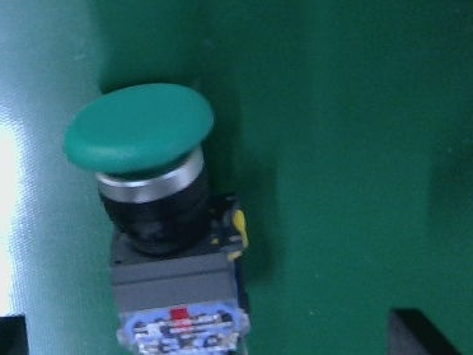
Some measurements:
Operator: real length of the green button? A rough figure will do. Reply in plain English.
Robot: The true length of the green button, not its pixel size, is 39 millimeters.
